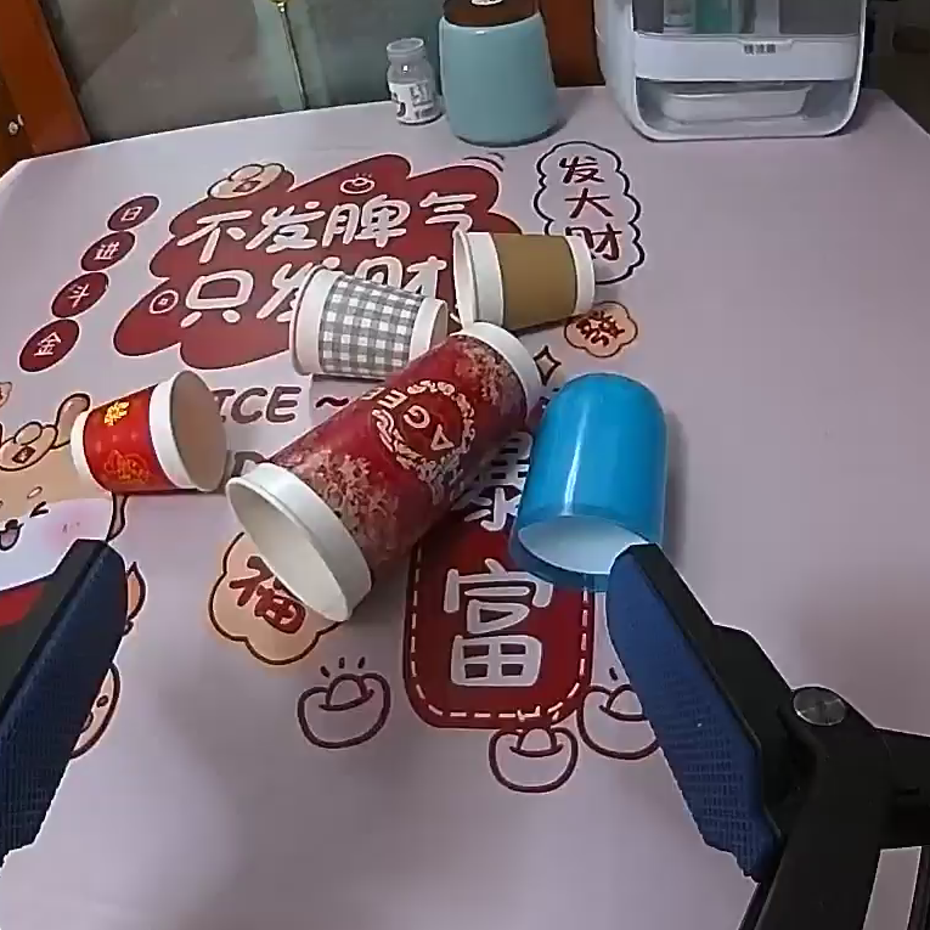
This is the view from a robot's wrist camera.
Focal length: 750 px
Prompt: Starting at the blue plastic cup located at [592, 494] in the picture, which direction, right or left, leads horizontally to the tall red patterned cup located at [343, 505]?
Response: Left.

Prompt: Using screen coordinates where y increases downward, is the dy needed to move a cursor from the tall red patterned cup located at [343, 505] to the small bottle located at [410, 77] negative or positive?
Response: Negative.

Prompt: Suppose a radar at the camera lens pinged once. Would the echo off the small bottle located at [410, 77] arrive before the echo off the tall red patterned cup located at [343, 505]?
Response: No.

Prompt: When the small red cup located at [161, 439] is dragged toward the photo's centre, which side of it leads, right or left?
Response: Right.

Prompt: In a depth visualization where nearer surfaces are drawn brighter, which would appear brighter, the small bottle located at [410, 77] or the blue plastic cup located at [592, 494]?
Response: The blue plastic cup.

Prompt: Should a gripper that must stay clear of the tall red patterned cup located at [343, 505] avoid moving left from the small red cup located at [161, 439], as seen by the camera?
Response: No.

